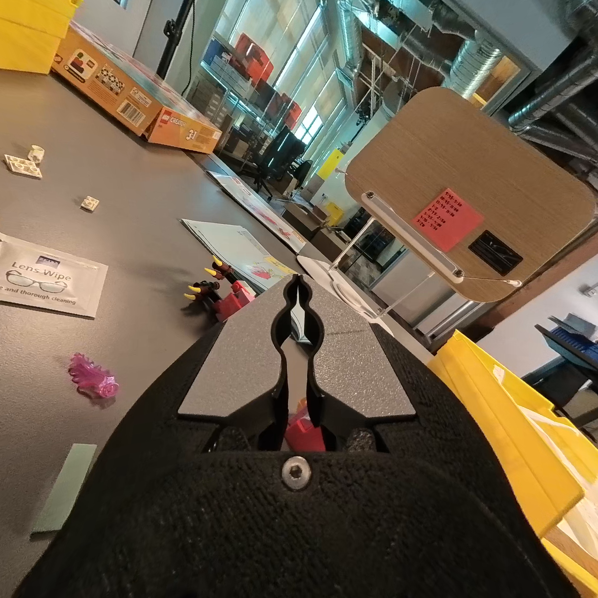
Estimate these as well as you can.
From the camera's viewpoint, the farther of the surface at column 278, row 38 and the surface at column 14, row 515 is the surface at column 278, row 38.
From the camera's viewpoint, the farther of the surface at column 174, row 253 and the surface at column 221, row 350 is the surface at column 174, row 253.
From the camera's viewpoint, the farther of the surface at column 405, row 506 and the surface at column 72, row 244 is the surface at column 72, row 244.
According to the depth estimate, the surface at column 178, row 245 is 25.7 cm from the camera.
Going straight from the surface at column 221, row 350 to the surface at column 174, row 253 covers 19.3 cm.
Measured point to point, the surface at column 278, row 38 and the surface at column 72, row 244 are 570.3 cm apart.
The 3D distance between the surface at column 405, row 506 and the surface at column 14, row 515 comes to 12.5 cm.
